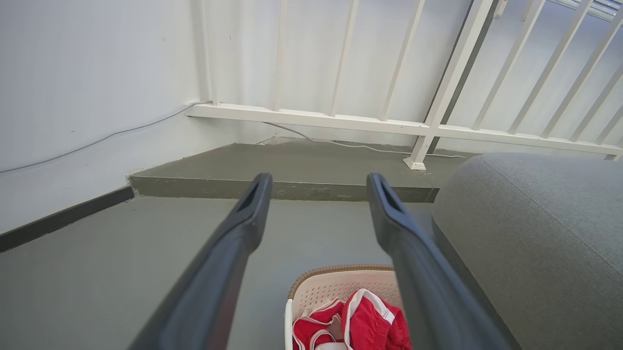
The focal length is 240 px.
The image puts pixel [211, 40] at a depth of 66 centimeters.
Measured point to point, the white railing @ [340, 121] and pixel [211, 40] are 45 centimeters apart.
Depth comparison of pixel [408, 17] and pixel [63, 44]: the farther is pixel [408, 17].
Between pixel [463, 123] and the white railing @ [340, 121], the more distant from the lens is pixel [463, 123].
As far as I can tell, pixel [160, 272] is 54 centimeters from the camera.
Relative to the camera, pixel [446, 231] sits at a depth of 62 centimeters.
